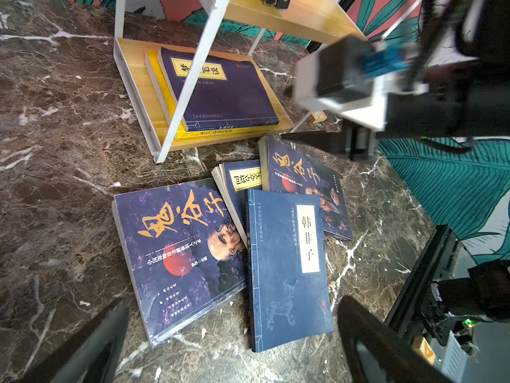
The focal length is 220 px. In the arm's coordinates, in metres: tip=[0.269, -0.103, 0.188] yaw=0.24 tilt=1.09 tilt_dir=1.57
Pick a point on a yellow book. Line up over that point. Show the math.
Yellow book: pixel (207, 134)
Where the gripper would land: (162, 324)
Gap right in the image ≈ 0.023 m
Gap up in the image ≈ 0.228 m
Image right, in the arm's axes = (cos(yaw), sin(yaw)) = (cos(0.24), sin(0.24)) = (0.971, 0.238)
Image up, in the arm's axes = (-sin(yaw), cos(yaw)) = (-0.238, 0.971)
Move = gap right × image right + gap up × image up = 0.023 × (0.971, 0.238) + 0.228 × (-0.238, 0.971) = (-0.032, 0.227) m
Target = tip + move = (0.269, -0.103) + (-0.032, 0.227) = (0.237, 0.124) m
Length of the move = √((-0.032)² + 0.227²) = 0.229 m
Lined up to begin with (within 0.02 m)? 0.229 ≥ 0.02, so no
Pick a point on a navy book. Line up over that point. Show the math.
Navy book: pixel (222, 89)
Where the gripper would land: (162, 324)
Gap right in the image ≈ 0.037 m
Gap up in the image ≈ 0.308 m
Image right, in the arm's axes = (cos(yaw), sin(yaw)) = (cos(0.24), sin(0.24)) = (0.971, 0.238)
Image up, in the arm's axes = (-sin(yaw), cos(yaw)) = (-0.238, 0.971)
Move = gap right × image right + gap up × image up = 0.037 × (0.971, 0.238) + 0.308 × (-0.238, 0.971) = (-0.037, 0.308) m
Target = tip + move = (0.269, -0.103) + (-0.037, 0.308) = (0.232, 0.205) m
Length of the move = √((-0.037)² + 0.308²) = 0.310 m
Lined up to begin with (within 0.02 m)? 0.310 ≥ 0.02, so no
